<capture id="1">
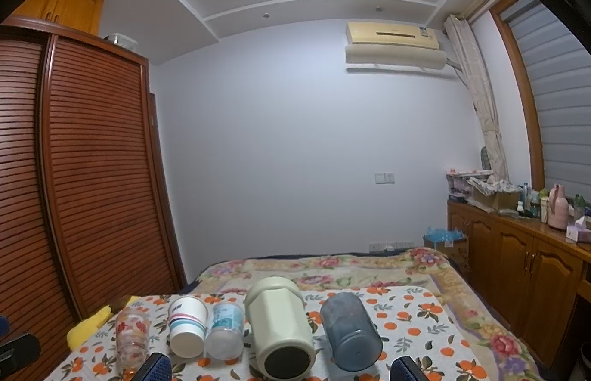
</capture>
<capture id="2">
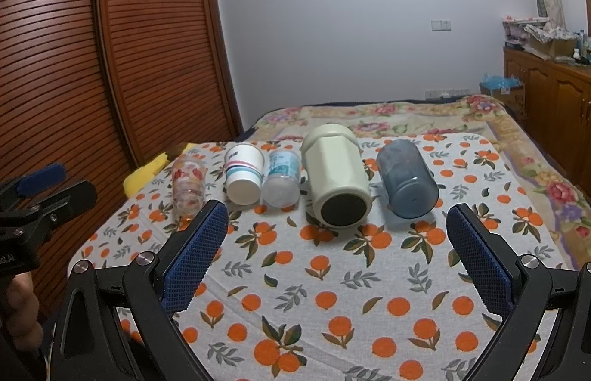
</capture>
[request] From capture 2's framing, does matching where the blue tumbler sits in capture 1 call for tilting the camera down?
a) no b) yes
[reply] a
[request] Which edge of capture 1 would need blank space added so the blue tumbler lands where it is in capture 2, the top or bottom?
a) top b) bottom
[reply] b
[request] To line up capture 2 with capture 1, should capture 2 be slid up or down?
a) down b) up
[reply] a
